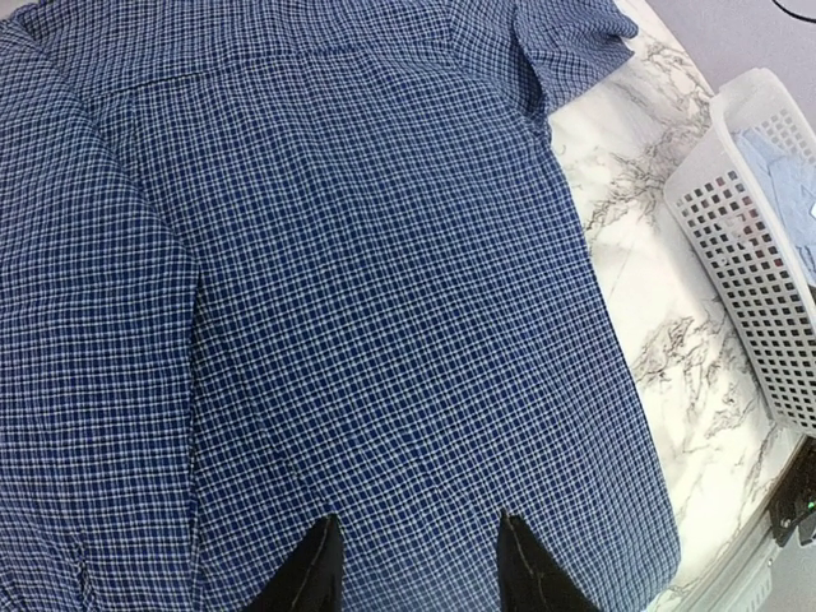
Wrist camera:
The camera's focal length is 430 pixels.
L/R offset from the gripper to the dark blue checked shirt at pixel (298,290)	6.4 centimetres left.
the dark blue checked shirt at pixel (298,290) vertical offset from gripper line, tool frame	0.5 centimetres up.
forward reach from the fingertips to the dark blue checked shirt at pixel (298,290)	14.7 centimetres.
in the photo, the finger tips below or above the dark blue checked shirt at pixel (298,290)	Below.
